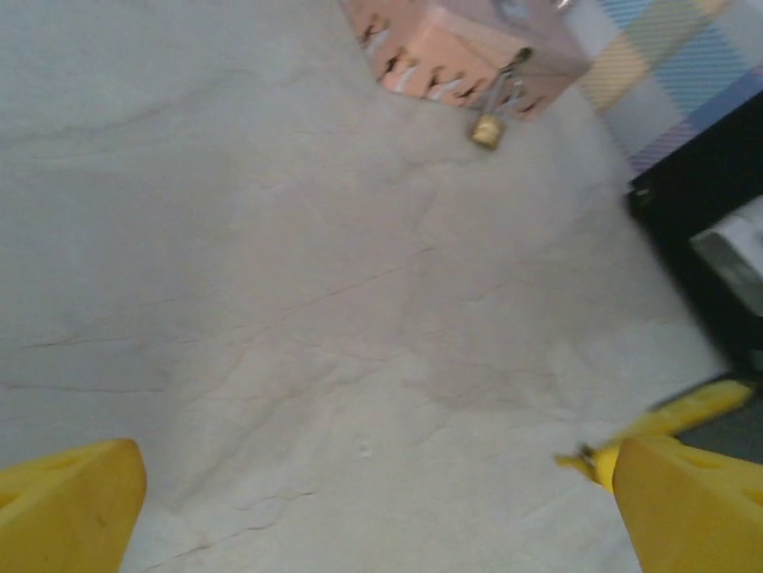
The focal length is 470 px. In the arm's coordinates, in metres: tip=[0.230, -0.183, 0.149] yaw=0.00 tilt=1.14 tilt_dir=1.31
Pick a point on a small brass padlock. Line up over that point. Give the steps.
Small brass padlock: pixel (489, 128)
Going straight down, the gripper lands at: (210, 543)
Gap right in the image ≈ 0.187 m
Gap up in the image ≈ 0.364 m
Image right, in the arm's axes = (cos(yaw), sin(yaw)) = (cos(0.00), sin(0.00)) = (1.000, 0.000)
Image up, in the arm's axes = (-sin(yaw), cos(yaw)) = (0.000, 1.000)
Move = gap right * image right + gap up * image up = 0.187 * (1.000, 0.000) + 0.364 * (0.000, 1.000) = (0.187, 0.364) m
New position = tip + move = (0.230, -0.183) + (0.187, 0.364) = (0.417, 0.181) m
Length of the move = sqrt(0.187^2 + 0.364^2) = 0.409 m
Lined up before moving (within 0.02 m)? 0.409 >= 0.02, so no
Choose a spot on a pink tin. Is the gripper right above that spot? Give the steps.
Pink tin: pixel (441, 50)
Going straight down, the gripper lands at: (210, 543)
Gap right in the image ≈ 0.105 m
Gap up in the image ≈ 0.371 m
Image right, in the arm's axes = (cos(yaw), sin(yaw)) = (cos(0.00), sin(0.00)) = (1.000, 0.000)
Image up, in the arm's axes = (-sin(yaw), cos(yaw)) = (0.000, 1.000)
Move = gap right * image right + gap up * image up = 0.105 * (1.000, 0.000) + 0.371 * (0.000, 1.000) = (0.105, 0.371) m
New position = tip + move = (0.230, -0.183) + (0.105, 0.371) = (0.335, 0.188) m
Length of the move = sqrt(0.105^2 + 0.371^2) = 0.386 m
Lined up (within 0.02 m)? 0.386 >= 0.02, so no
